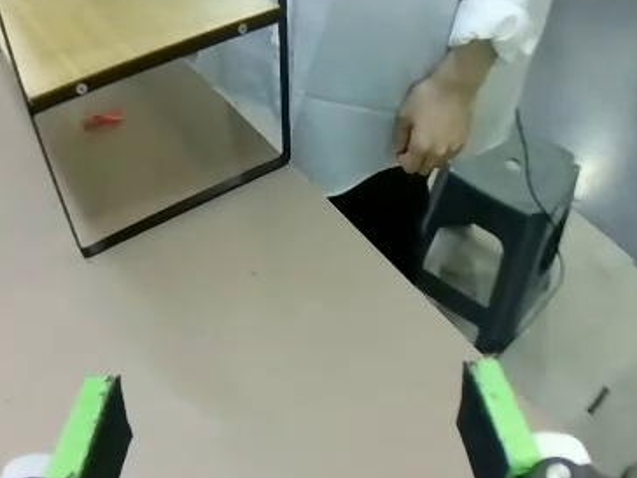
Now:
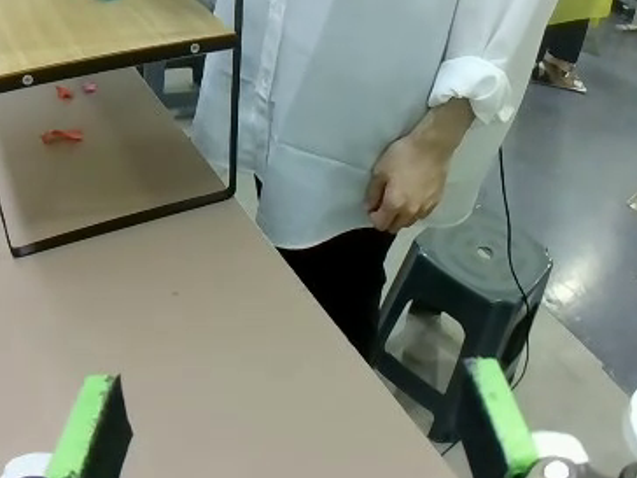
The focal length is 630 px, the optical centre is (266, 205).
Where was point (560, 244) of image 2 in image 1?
[580, 142]
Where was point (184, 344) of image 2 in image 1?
[274, 323]
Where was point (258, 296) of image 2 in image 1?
[335, 265]
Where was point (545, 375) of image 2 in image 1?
[580, 276]
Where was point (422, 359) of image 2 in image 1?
[459, 272]
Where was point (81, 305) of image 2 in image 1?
[165, 299]
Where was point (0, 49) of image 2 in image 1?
[45, 58]
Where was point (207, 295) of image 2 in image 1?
[286, 269]
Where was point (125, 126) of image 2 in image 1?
[164, 100]
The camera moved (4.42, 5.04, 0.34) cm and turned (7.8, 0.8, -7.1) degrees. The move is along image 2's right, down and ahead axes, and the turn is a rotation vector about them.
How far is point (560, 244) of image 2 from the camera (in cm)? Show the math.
Match in image 1: (580, 142)
Lens distortion: too large to triangulate
Depth by eye ≈ 195.3 cm
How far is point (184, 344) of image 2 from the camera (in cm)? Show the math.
Match in image 1: (274, 323)
Lens distortion: small
Corrected for the turn = (274, 323) rotated by (-7.8, -0.8, 7.1) degrees = (245, 414)
Shift in y = 414 − 344 = 70 px
Pixels from centre = 414 − 205 = 209 px
Depth = (focal length × move down − pixels from centre × move ahead) ÷ shift = (630 × 5.04 − 209 × 0.34) ÷ 70 = (3175.2 − 71.06) ÷ 70 = 3104.14 ÷ 70 = 44.3 cm
